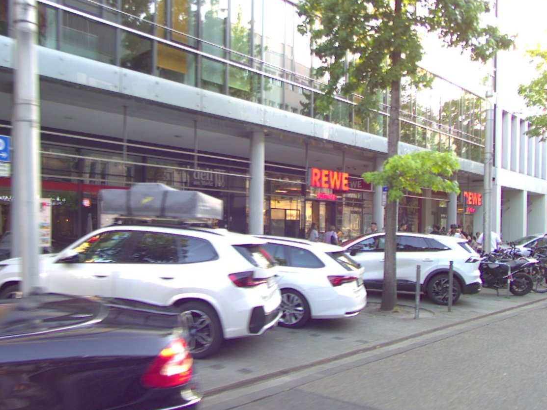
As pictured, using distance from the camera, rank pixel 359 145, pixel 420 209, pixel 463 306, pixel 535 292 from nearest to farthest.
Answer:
pixel 463 306, pixel 535 292, pixel 359 145, pixel 420 209

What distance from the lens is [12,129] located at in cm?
845

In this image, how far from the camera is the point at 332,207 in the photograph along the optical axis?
21666mm

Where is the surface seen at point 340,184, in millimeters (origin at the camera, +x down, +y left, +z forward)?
(-630, -2123, 16290)

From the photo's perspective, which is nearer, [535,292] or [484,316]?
[484,316]

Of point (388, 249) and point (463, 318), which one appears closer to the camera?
point (463, 318)

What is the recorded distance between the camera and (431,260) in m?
11.7

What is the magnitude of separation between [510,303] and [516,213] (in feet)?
61.0

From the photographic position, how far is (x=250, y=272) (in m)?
6.16

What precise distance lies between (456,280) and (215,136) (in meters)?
7.05

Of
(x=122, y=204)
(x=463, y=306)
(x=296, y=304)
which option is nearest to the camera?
(x=122, y=204)

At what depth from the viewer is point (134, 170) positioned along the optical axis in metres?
17.1

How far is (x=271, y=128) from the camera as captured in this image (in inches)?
530

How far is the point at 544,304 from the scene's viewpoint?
478 inches

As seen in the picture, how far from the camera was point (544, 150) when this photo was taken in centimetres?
3069

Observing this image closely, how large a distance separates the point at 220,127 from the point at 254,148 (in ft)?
3.56

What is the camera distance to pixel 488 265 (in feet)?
45.4

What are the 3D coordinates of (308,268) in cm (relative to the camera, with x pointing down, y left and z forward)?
(102, -56, 822)

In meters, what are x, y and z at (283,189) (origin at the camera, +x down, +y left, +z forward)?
(-0.65, -0.41, 21.98)

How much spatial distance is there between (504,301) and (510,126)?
665 inches

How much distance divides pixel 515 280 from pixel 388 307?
4.79 meters

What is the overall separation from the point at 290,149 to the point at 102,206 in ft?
33.5

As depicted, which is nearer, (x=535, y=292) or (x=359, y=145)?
(x=535, y=292)
